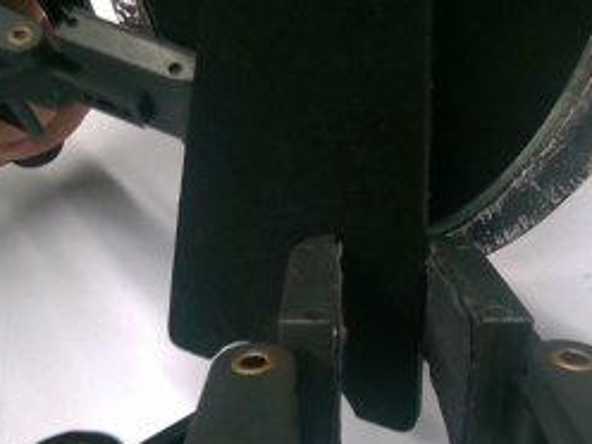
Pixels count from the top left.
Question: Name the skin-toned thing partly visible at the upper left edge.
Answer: a person's hand

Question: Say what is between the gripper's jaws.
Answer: a flat black panel

Question: Between the black back stand at (309, 139) and pixel (89, 201), which is at greater depth? Tell me briefly.
Answer: Pixel (89, 201) is more distant.

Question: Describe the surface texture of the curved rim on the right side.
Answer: worn, with pale scuffs

